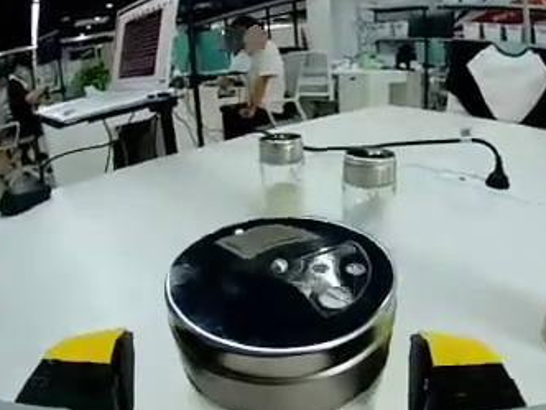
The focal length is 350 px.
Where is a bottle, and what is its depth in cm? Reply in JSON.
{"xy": [280, 149], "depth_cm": 33.3}
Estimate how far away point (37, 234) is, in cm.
35.3
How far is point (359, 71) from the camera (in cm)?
328.7
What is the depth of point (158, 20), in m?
0.700
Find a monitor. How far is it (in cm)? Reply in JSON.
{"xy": [145, 32], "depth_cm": 73.9}
